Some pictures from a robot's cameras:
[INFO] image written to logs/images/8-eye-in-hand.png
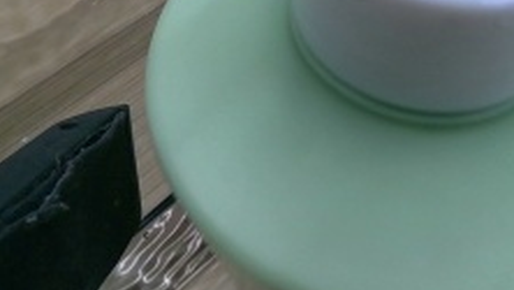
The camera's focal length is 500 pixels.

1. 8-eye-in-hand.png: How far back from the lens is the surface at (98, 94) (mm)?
297
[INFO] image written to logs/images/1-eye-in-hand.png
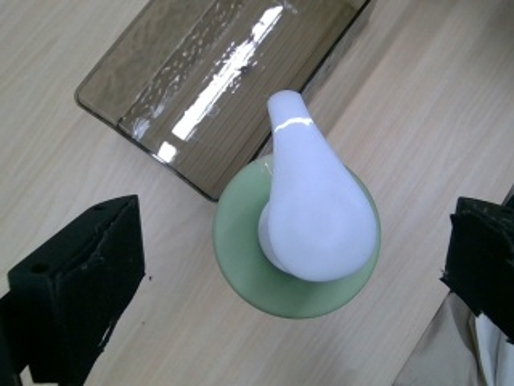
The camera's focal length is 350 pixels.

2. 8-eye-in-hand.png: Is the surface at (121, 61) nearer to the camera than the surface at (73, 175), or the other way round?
surface at (73, 175)
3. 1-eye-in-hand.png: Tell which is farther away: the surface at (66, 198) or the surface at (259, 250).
surface at (66, 198)
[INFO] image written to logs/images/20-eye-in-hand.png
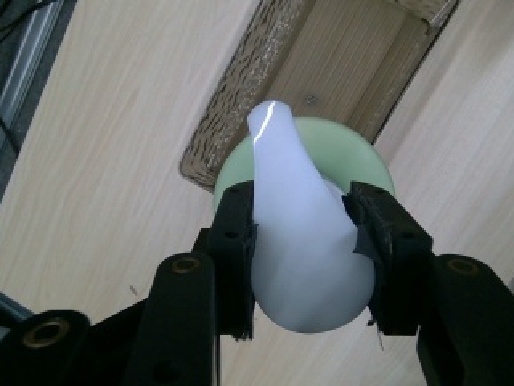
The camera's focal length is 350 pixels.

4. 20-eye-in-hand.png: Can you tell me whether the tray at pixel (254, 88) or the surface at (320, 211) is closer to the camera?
surface at (320, 211)
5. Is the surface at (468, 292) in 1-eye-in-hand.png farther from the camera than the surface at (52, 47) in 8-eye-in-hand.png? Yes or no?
no
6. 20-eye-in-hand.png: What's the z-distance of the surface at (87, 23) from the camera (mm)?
425
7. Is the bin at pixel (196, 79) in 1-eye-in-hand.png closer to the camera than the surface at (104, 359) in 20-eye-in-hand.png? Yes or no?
no
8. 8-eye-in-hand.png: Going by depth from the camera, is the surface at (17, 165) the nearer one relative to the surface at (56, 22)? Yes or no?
yes
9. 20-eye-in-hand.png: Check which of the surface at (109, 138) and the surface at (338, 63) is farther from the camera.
surface at (109, 138)
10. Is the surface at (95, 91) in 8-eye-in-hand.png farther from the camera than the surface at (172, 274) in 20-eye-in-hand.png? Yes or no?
yes
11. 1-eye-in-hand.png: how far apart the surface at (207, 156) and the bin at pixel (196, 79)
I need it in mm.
84
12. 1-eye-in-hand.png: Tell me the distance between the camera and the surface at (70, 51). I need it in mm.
378
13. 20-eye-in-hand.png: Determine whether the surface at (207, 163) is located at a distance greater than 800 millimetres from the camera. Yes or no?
no
